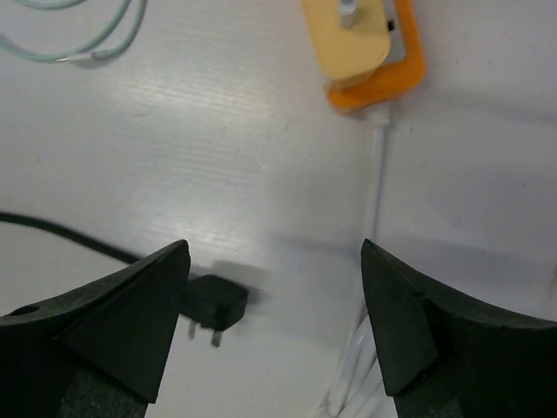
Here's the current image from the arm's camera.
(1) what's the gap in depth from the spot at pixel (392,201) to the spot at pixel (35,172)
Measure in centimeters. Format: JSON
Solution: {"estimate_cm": 3.7}
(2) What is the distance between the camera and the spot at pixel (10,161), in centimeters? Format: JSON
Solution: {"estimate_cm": 24.1}
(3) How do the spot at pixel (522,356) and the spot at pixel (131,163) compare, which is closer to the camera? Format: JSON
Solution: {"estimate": "spot at pixel (522,356)"}
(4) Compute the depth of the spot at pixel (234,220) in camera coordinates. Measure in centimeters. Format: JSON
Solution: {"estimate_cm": 22.0}
